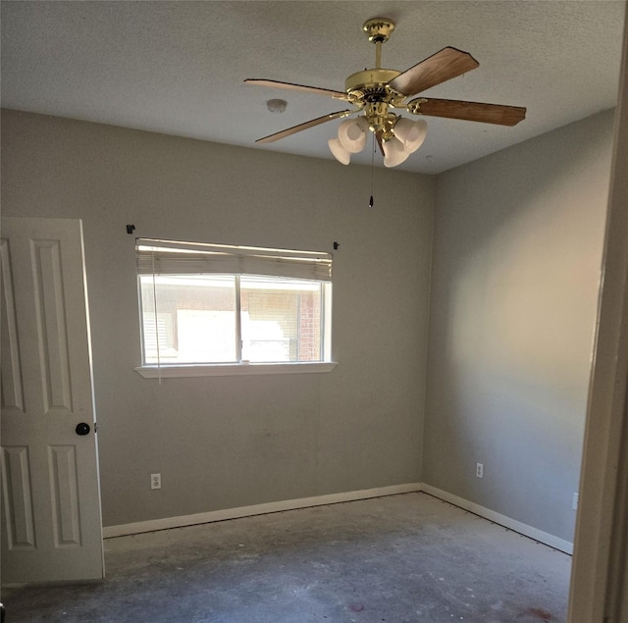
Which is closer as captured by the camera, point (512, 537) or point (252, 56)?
point (252, 56)

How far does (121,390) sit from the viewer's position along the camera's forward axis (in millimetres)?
2760

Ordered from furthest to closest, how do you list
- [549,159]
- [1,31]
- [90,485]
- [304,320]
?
[304,320] → [549,159] → [90,485] → [1,31]

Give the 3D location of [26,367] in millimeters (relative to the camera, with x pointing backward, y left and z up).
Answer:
(-2121, 1533, -298)

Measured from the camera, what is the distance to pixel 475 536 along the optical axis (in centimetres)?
285

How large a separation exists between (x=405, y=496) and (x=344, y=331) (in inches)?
62.0

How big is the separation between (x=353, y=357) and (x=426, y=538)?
1412 millimetres

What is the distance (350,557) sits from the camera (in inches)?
101

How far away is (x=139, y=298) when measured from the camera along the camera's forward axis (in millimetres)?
2789

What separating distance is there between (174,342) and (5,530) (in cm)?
139

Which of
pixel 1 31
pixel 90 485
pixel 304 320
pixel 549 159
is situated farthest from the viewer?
pixel 304 320

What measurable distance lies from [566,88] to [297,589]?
311 cm

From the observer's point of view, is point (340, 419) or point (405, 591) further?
point (340, 419)

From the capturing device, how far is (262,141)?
2.01m

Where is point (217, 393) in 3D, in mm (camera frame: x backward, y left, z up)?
(-2992, 726, -619)

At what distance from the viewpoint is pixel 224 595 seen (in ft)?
7.23

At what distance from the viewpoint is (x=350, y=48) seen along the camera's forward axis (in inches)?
70.3

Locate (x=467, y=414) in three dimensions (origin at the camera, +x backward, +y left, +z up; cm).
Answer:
(-326, -125, -84)

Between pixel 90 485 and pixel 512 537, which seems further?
pixel 512 537

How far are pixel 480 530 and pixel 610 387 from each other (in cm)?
304

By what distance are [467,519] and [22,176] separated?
392 cm

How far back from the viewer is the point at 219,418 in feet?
9.86

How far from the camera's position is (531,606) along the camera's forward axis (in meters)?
2.15
